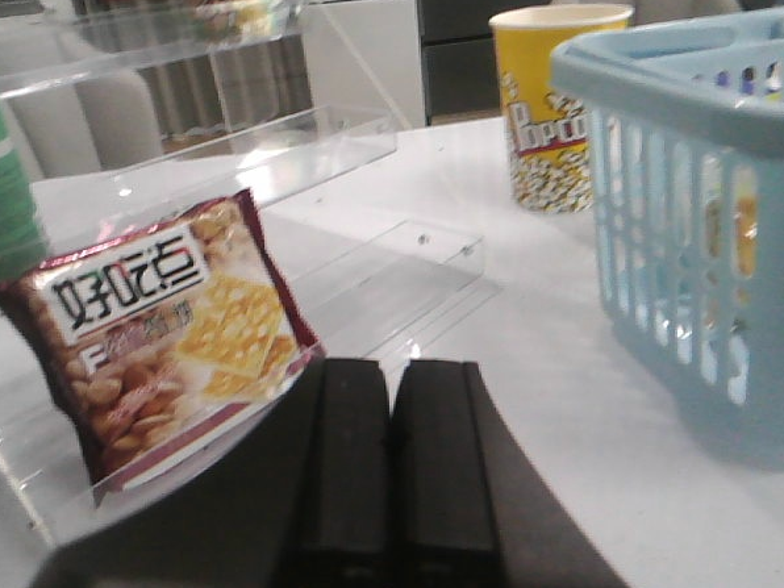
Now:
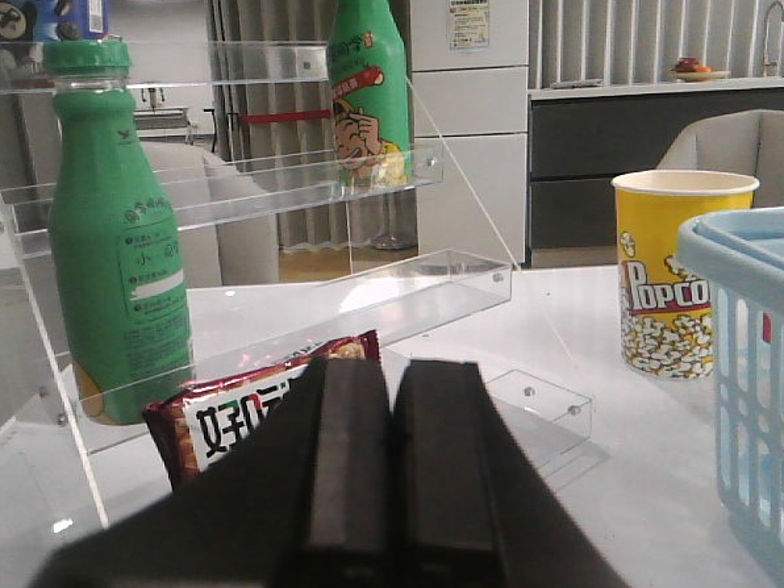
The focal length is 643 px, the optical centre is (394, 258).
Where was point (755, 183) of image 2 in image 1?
[629, 10]
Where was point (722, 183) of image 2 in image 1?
[597, 13]
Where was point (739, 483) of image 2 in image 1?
[620, 294]
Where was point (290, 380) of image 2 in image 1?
[157, 245]
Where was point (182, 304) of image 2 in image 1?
[16, 176]
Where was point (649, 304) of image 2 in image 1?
[533, 144]
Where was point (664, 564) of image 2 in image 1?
[554, 377]
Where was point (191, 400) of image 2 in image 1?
[43, 275]
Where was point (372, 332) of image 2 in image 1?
[247, 190]
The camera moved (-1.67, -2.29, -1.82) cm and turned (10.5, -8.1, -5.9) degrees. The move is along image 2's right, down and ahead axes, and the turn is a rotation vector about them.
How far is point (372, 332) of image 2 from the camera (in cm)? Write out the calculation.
Match in image 1: (247, 190)
Lens distortion: small
With the camera's turn undone = (247, 190) rotated by (-10.5, 8.1, 5.9) degrees = (342, 299)
Shift in y = 299 − 332 = -33 px
Pixels from centre = 299 − 258 = 41 px
Depth = (focal length × move down − pixels from centre × move ahead) ÷ shift = (643 × (-2.29) − 41 × (-1.82)) ÷ (-33) = (-1472.47 − (-74.62)) ÷ (-33) = -1397.85 ÷ (-33) = 42.4 cm
